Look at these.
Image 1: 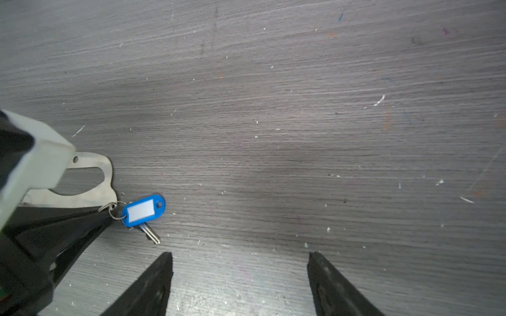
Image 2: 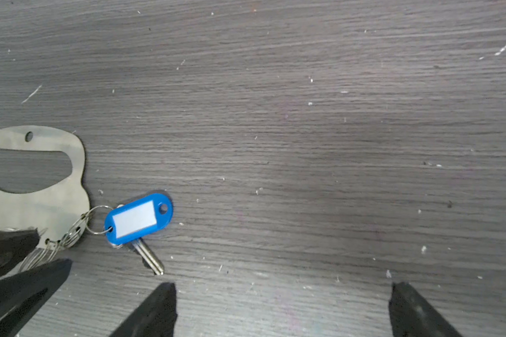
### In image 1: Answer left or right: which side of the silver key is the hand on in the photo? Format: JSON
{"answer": "right"}

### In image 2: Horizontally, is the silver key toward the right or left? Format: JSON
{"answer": "left"}

